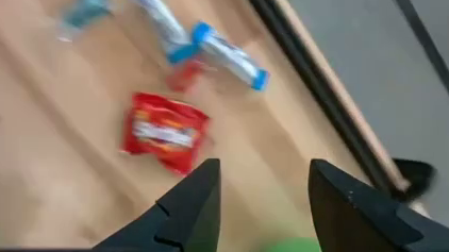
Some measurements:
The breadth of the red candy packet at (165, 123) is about 3 inches.
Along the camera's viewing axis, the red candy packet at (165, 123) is 13 inches out.
